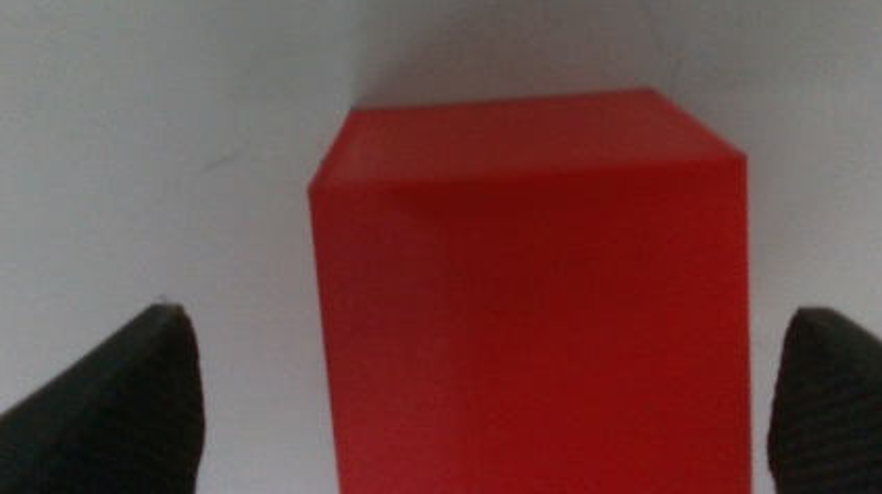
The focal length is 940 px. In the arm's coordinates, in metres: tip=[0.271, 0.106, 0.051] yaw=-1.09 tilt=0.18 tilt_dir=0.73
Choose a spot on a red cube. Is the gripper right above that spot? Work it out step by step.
Red cube: pixel (528, 290)
Where the gripper would land: (486, 385)
Offset right in the picture ≈ 0.005 m
Offset up in the picture ≈ 0.013 m
Picture right, in the arm's axes = (cos(yaw), sin(yaw)) = (cos(-1.09), sin(-1.09)) = (0.462, -0.887)
Picture up, in the arm's axes = (-sin(yaw), cos(yaw)) = (0.887, 0.462)
Move = offset right * picture right + offset up * picture up = 0.005 * (0.462, -0.887) + 0.013 * (0.887, 0.462) = (0.014, 0.002) m
Target = tip + move = (0.271, 0.106) + (0.014, 0.002) = (0.285, 0.108) m
Length of the move = sqrt(0.014^2 + 0.002^2) = 0.014 m
Lined up (within 0.02 m)? 0.014 < 0.02, so yes
